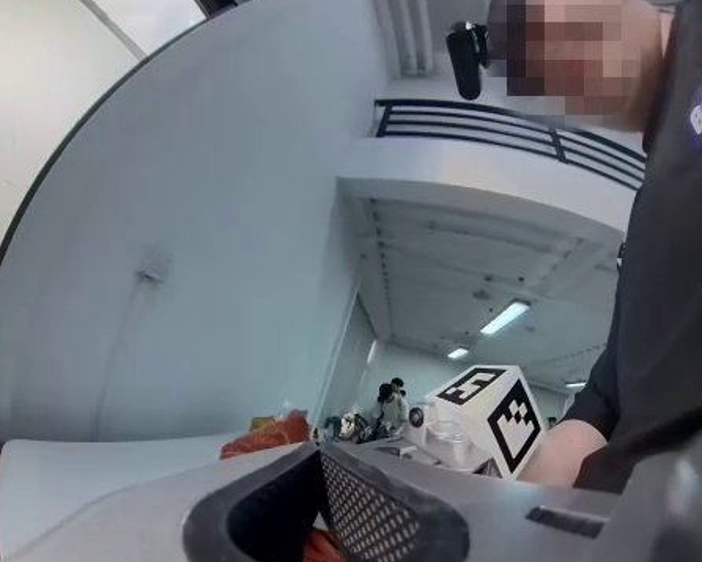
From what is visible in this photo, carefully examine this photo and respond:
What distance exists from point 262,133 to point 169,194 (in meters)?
0.50

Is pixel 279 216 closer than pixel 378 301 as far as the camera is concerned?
Yes

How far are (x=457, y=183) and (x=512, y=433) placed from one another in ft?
5.02

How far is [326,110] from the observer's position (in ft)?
4.40

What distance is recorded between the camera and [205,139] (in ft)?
2.10

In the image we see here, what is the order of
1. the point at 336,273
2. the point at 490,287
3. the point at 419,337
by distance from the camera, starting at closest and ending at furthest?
1. the point at 336,273
2. the point at 490,287
3. the point at 419,337

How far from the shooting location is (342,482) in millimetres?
73

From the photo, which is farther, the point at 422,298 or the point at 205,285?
the point at 422,298

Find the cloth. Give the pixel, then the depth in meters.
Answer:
(269, 438), 0.123 meters

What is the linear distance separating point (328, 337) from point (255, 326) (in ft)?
3.22

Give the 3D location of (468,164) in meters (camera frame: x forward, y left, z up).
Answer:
(1.442, -0.749, 0.754)

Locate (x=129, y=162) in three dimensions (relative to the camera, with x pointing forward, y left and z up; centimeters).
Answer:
(42.9, 52.7, 32.7)

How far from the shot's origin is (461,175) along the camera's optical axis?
1417 millimetres

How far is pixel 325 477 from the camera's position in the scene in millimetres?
81

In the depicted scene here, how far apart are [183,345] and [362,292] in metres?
2.77

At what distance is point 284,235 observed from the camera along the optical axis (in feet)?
3.75

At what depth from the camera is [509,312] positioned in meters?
2.31

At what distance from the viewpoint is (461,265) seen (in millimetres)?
2373
